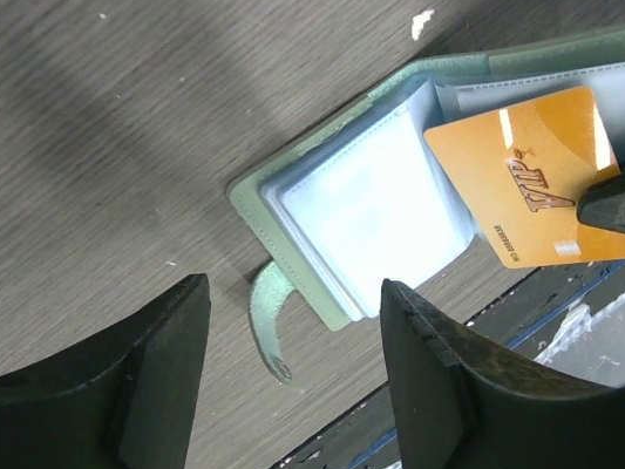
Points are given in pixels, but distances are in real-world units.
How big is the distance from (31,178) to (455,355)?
120 millimetres

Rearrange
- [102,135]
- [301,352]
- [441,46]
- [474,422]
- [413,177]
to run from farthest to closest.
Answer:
1. [301,352]
2. [413,177]
3. [441,46]
4. [102,135]
5. [474,422]

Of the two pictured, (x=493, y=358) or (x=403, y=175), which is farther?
(x=403, y=175)

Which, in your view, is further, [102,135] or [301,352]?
[301,352]

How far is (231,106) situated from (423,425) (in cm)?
10.3

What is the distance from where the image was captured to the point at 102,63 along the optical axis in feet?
0.42

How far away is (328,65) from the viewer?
15.8 centimetres

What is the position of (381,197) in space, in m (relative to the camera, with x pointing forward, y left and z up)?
(0.191, -0.026, 0.014)

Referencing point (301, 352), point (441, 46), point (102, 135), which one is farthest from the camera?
point (301, 352)

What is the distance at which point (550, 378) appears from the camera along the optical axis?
0.07 m

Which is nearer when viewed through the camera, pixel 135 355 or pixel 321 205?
pixel 135 355

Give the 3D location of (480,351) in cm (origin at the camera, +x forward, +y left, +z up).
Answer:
(8.9, -2.9, -2.0)

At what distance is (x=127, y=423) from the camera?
0.08 metres

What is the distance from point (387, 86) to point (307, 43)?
0.113 feet

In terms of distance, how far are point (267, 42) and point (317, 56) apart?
17 millimetres

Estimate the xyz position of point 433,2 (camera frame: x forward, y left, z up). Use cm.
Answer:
(16.1, -3.9, 7.4)

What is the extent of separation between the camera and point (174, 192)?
161mm

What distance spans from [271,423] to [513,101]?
20.5 centimetres

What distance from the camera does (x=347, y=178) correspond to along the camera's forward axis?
17.7 cm

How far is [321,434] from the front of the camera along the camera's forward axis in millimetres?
312

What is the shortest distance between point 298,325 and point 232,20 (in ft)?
0.46

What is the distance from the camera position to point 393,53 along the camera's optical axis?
16.6cm

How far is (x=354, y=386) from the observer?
29.3 cm
